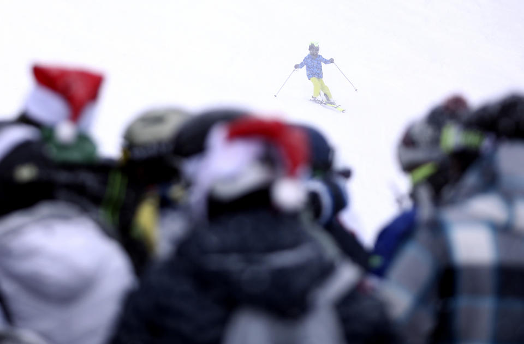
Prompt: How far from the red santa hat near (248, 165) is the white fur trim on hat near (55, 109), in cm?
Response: 92.8 centimetres

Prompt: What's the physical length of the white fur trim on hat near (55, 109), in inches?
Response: 9.9 inches

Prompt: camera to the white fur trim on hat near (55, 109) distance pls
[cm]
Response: 283.9 centimetres

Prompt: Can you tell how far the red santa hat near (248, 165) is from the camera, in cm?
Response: 228.2 centimetres

